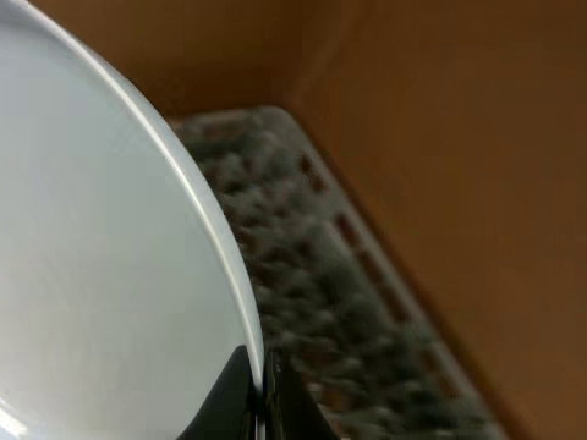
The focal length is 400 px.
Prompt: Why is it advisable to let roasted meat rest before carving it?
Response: Resting helps the meat retain its juices when it is cut.

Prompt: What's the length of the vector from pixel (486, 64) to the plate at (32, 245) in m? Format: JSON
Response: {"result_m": 0.487}

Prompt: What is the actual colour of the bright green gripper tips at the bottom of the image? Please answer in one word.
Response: Black

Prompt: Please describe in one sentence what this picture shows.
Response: A large, pale, round-edged object resembling a plate is held close to the camera at the tip of a dark gripper, with a blurred, grey, perforated rack or basket and brown surfaces behind it.

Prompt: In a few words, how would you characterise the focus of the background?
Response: Blurred and out of focus.

